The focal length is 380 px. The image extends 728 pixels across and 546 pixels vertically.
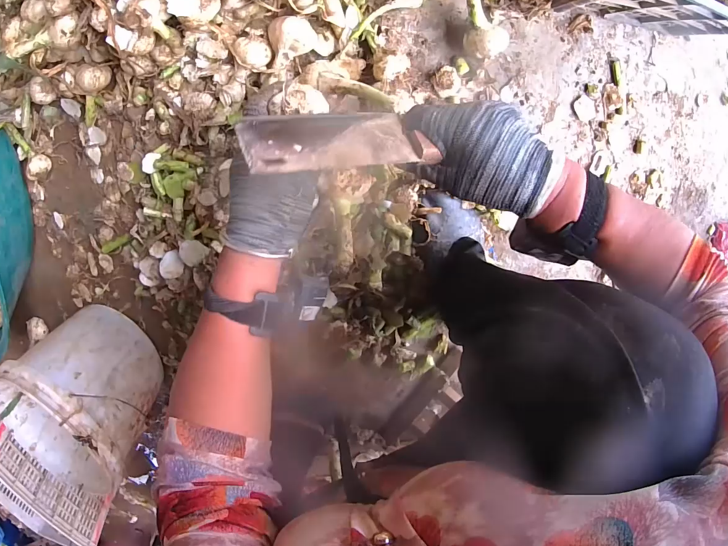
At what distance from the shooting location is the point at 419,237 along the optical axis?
48.9 centimetres

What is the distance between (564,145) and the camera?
47.7cm

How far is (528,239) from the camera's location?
12.63 inches

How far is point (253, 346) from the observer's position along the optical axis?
286 mm

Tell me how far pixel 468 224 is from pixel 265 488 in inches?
15.53

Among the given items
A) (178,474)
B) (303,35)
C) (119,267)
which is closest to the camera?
(178,474)

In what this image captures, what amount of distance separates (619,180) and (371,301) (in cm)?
45.2

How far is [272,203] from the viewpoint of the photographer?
273mm

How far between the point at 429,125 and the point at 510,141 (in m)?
0.064

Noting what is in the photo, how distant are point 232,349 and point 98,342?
394 millimetres

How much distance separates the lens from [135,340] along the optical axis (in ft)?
1.827

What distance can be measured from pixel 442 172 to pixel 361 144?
7.1cm

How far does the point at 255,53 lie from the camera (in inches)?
14.37

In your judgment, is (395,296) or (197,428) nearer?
(197,428)

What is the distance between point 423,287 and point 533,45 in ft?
1.243

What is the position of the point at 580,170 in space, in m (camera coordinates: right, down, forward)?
(0.177, -0.080, 0.265)

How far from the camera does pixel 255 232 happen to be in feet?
0.895

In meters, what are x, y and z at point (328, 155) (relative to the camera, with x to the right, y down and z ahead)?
(-0.024, -0.080, 0.250)

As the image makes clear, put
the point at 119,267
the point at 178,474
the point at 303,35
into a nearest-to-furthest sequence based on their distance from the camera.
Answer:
the point at 178,474 < the point at 303,35 < the point at 119,267

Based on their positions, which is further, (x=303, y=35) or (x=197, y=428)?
(x=303, y=35)

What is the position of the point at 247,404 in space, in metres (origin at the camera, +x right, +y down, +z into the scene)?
(-0.092, 0.106, 0.280)

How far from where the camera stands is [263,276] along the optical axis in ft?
0.946
